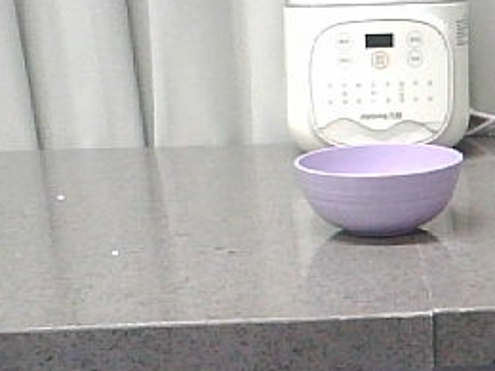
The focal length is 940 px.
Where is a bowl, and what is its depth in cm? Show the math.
Position in the image: (368, 189)
Endpoints: (301, 190), (454, 190)
Size in the image = 454 - 301 = 153 px
Actual size ~ 11.8 cm
Distance from the camera = focal length * actual size / size in the image = 940 * 11.8 / 153 = 72.5 cm
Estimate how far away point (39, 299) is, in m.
0.633
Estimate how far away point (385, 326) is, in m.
0.582
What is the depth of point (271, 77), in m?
1.160
